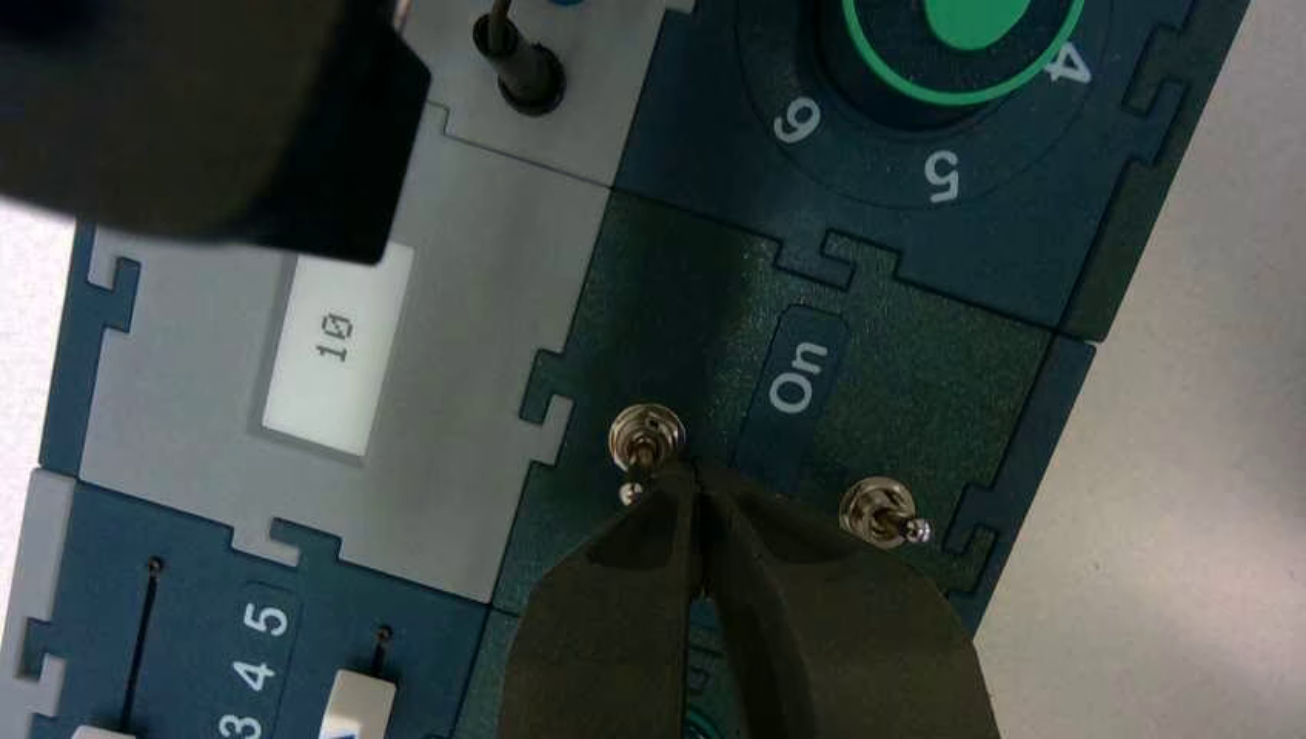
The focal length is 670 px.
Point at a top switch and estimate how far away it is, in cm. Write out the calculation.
Position in the image: (644, 439)
Edges: (616, 465), (673, 412)
Span in pixels = sqrt((673 - 616)^2 + (465 - 412)^2) = 78 px
True span: about 1.7 cm
Distance from the camera = focal length * true span / span in pixels = 670 * 1.7 / 78 = 14.6 cm
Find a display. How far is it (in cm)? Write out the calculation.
Position in the image: (336, 351)
Edges: (281, 328), (391, 354)
Span in pixels = sqrt((391 - 281)^2 + (354 - 328)^2) = 113 px
True span: about 2.5 cm
Distance from the camera = focal length * true span / span in pixels = 670 * 2.5 / 113 = 14.8 cm
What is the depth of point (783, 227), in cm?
14.0
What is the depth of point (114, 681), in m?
0.161
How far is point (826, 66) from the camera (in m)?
0.133
